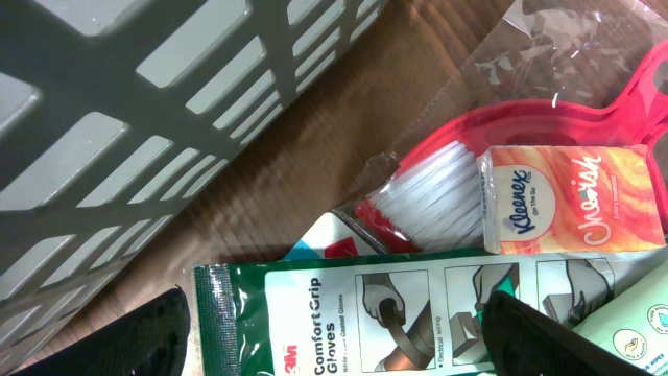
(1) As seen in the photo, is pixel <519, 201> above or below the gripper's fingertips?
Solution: Above
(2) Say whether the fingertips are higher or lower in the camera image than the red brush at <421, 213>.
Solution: Lower
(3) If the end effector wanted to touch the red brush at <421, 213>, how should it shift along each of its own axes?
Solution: 5.0 cm right / 3.0 cm down / 10.4 cm forward
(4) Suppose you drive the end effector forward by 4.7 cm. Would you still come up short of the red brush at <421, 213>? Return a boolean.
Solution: True
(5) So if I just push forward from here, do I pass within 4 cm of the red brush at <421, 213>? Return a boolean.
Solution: False
